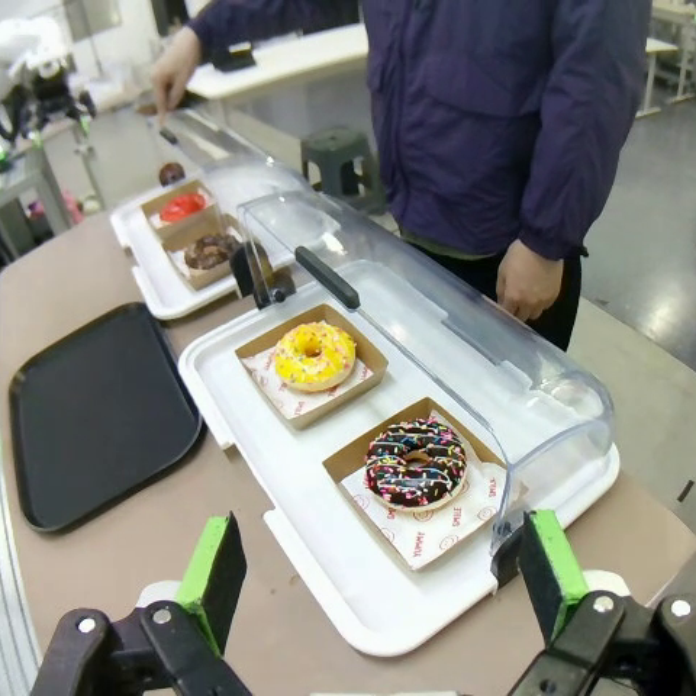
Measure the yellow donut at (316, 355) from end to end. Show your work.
Real size ≈ 9.2 cm
Opposite edges: (274, 356), (354, 356)
Apparent size = 354 - 274 = 80 px
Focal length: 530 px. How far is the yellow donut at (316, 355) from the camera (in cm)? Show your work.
Distance from the camera = focal length · real size / apparent size = 530 · 9.2 / 80 = 61.0 cm
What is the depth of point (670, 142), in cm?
297.1
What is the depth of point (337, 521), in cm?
46.9
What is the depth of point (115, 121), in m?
3.659
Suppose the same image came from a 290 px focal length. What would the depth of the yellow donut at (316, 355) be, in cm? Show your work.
Distance from the camera = focal length · real size / apparent size = 290 · 9.2 / 80 = 33.4 cm
